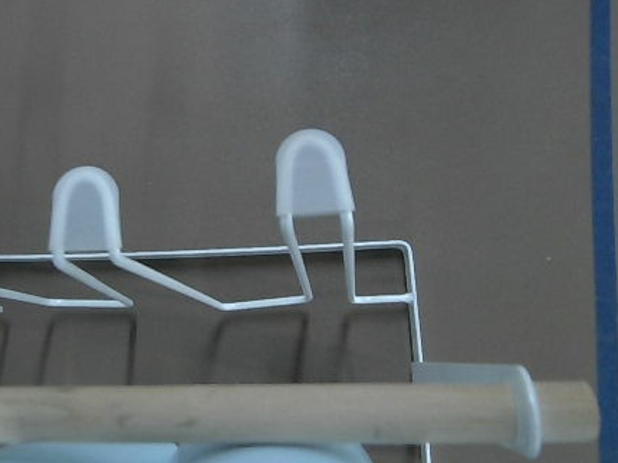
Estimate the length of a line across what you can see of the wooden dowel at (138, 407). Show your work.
True size ~ 1.2 cm
Edges: (138, 387), (138, 440)
Size in the image = 440 - 387 = 53 px
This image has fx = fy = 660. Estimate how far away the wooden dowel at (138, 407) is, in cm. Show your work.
Depth = focal length * true size / size in the image = 660 * 1.2 / 53 = 14.9 cm
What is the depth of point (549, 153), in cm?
32.8
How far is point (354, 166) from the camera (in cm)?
33.9
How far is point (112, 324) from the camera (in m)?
0.334
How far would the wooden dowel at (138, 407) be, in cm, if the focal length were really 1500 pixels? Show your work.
Depth = focal length * true size / size in the image = 1500 * 1.2 / 53 = 34.0 cm
